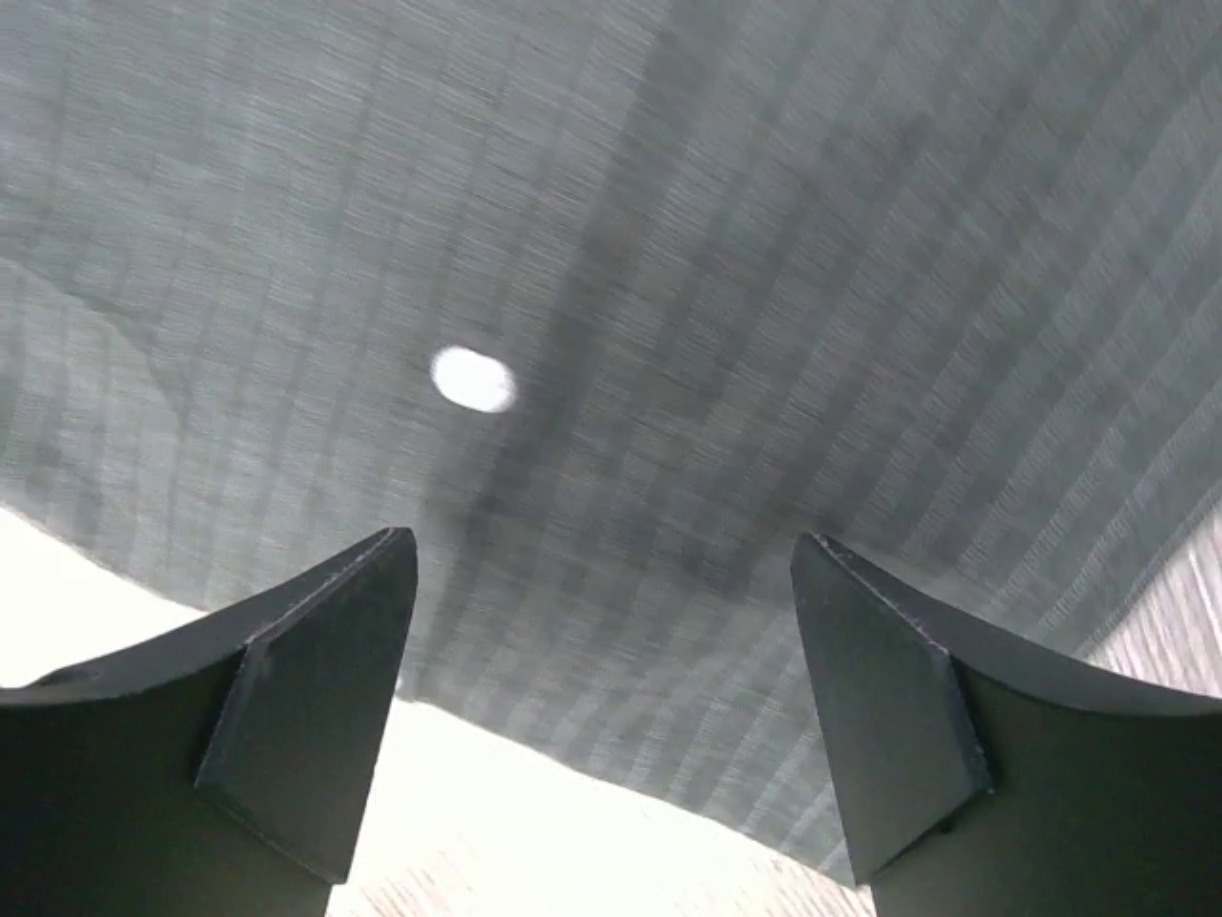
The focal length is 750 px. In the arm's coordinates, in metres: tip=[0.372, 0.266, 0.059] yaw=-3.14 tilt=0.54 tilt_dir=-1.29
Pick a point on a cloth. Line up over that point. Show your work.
Cloth: at (860, 272)
Where the gripper would land: (619, 496)
Gap right in the image ~ 0.047 m
Gap up in the image ~ 0.052 m
Image right, in the arm's axes = (cos(yaw), sin(yaw)) = (cos(-3.14), sin(-3.14)) = (-1.000, -0.002)
Image up, in the arm's axes = (-sin(yaw), cos(yaw)) = (0.002, -1.000)
Move = gap right * image right + gap up * image up = 0.047 * (-1.000, -0.002) + 0.052 * (0.002, -1.000) = (-0.047, -0.052) m
Goal = tip + move = (0.372, 0.266) + (-0.047, -0.052) = (0.325, 0.214) m
Distance to move = sqrt((-0.047)**2 + (-0.052)**2) = 0.070 m
Lined up already (within 0.02 m)? 0.070 >= 0.02, so no
